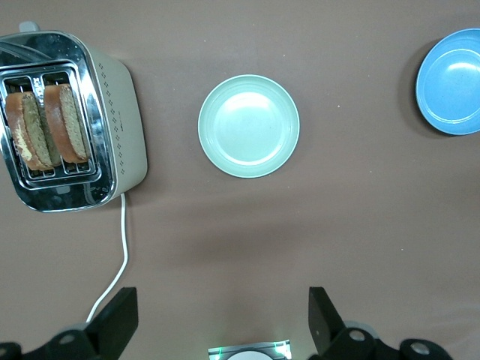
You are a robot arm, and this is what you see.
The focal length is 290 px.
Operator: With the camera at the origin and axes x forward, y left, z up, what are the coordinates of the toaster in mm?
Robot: (386, 272, 166)
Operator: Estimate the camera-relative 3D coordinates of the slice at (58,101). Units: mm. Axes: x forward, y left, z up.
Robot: (371, 236, 105)
